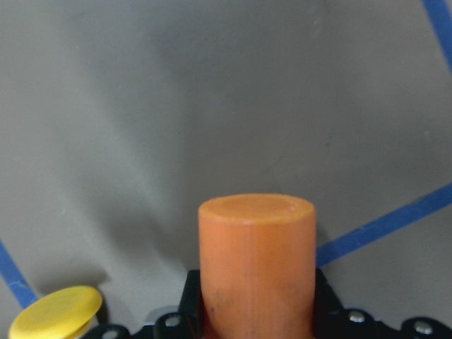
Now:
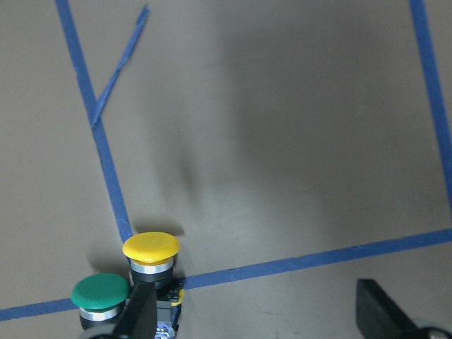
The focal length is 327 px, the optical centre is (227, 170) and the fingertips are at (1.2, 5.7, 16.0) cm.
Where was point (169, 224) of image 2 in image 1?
[85, 273]
